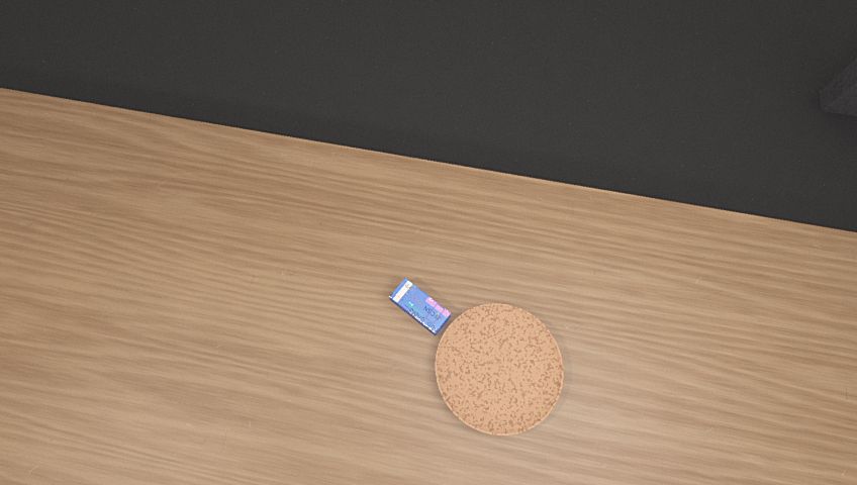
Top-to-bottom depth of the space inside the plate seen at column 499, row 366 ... 0.8 cm
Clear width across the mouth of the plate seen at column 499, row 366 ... 13.2 cm
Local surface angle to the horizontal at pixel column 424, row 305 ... 0 deg
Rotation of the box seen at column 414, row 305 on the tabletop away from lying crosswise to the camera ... 38 deg
